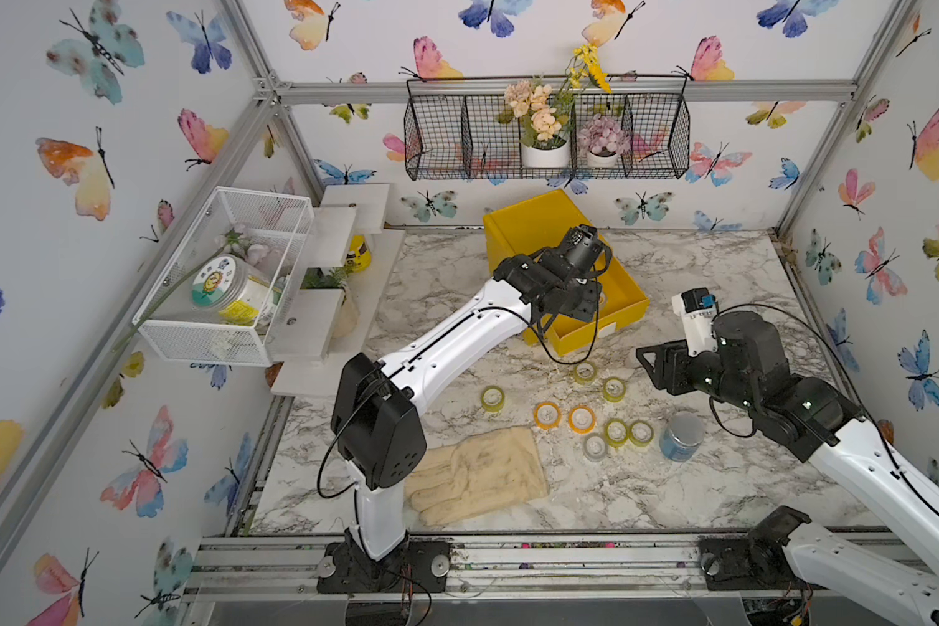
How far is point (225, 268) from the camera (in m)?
0.66
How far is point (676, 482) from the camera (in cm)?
84.1
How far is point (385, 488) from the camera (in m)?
0.50
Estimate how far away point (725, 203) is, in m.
1.19
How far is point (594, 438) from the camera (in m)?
0.88
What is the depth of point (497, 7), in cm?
86.2
